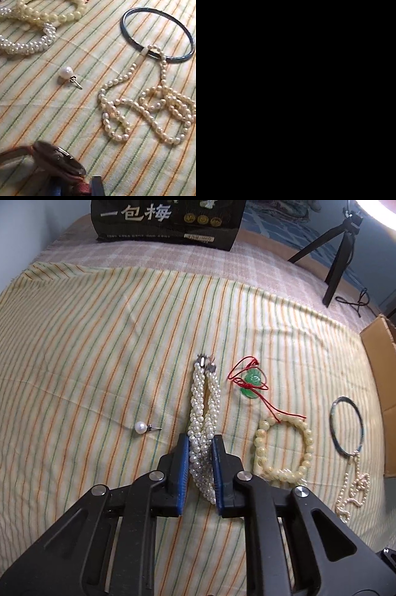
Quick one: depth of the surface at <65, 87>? 5.9 in
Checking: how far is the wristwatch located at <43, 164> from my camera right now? 4.0 in
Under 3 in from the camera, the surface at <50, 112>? nope
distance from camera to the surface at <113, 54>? 6.7 in
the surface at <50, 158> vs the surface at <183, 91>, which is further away the surface at <183, 91>
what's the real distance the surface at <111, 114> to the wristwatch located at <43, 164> 2.3 in
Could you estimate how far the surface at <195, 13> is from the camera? 8.9 in
